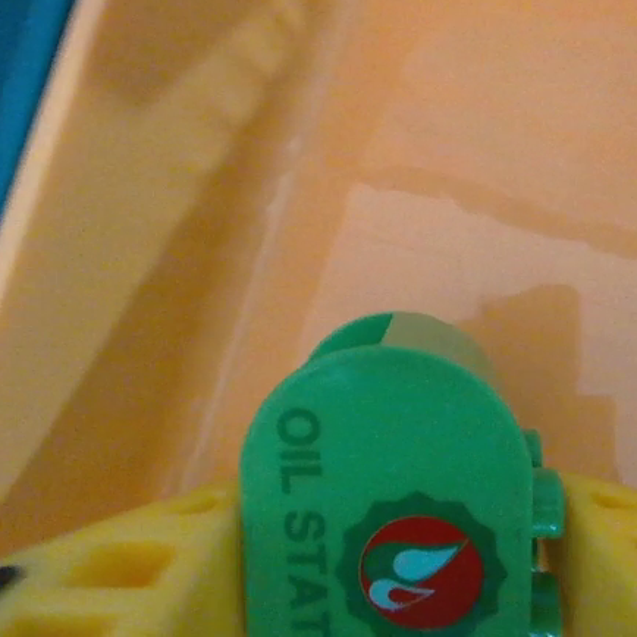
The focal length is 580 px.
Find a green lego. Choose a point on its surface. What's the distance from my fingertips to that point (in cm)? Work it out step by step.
Where the fingertips would meet: pixel (404, 504), depth ~ 9.3 cm
Green lego: pixel (388, 476), depth ~ 7.4 cm
Ahead = object depth - fingertip depth = 7.4 - 9.3 = -1.9 cm
Right of the fingertips ~ -0.2 cm
Down from the fingertips ~ -1.1 cm
Straight-line distance = sqrt(ahead**2 + right**2 + down**2) = sqrt((-1.9)**2 + (-0.2)**2 + (-1.1)**2) = 2.2 cm
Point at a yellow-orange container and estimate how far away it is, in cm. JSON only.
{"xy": [153, 153], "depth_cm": 12.0}
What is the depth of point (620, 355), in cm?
13.8
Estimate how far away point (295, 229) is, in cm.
15.6
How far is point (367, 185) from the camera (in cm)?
15.4
